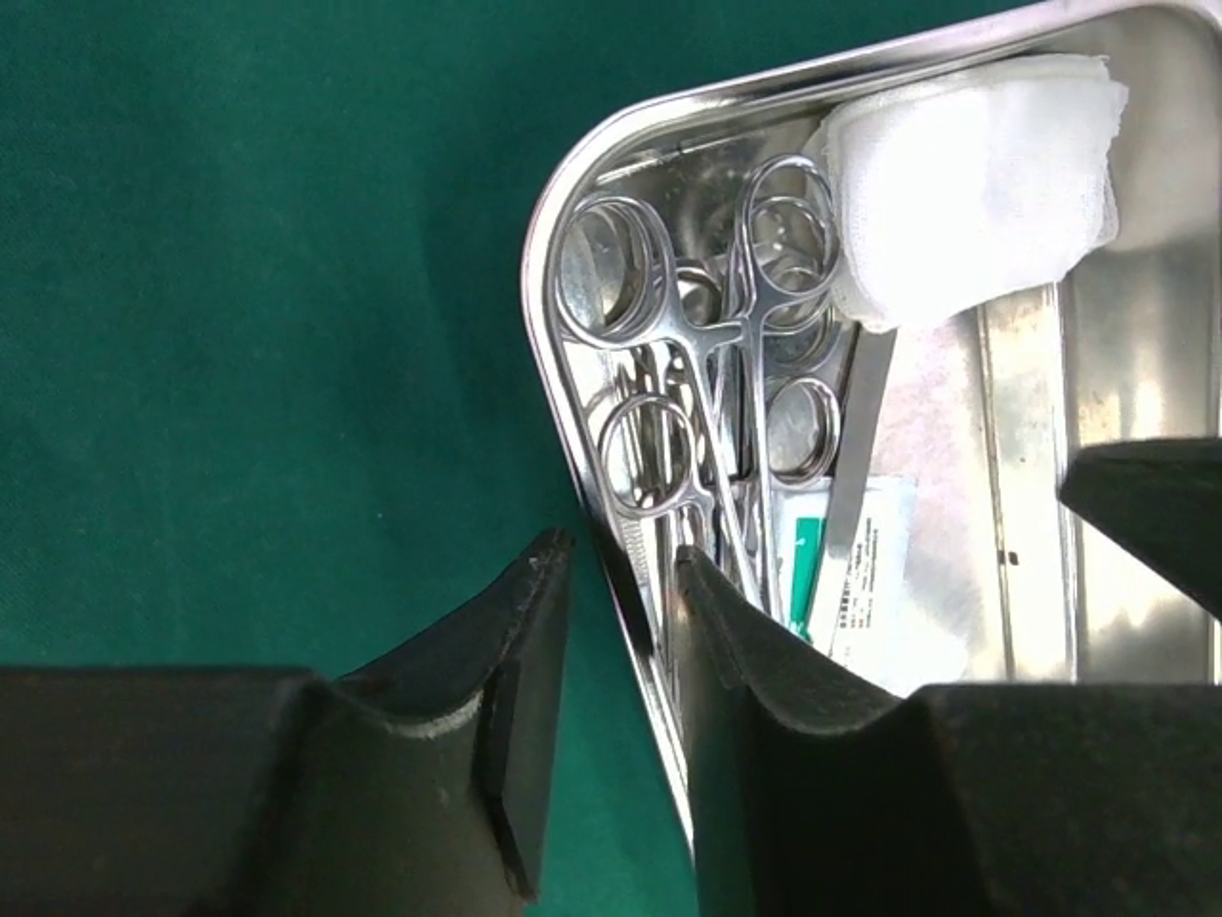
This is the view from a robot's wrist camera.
### Before I do anything, I need to know how wide the white gauze wad at column 974, row 182 is.
50 mm

### What is the Euclidean distance between the small white packet at column 860, row 564 and the white gauze wad at column 974, row 182?
96 mm

### The white gauze wad at column 974, row 182 is how far from the camera?
164 mm

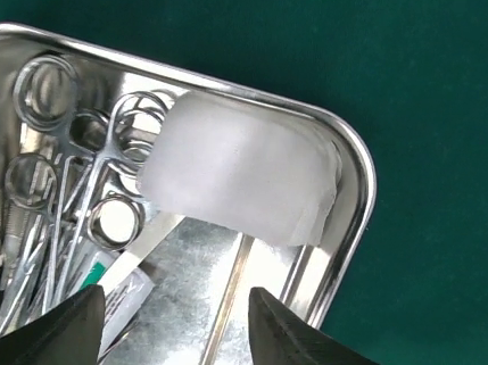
### Before I do anything, I need to know how wide the gauze at column 237, row 171 is.
50 mm

### The gauze at column 237, row 171 is how far from the camera?
178 mm

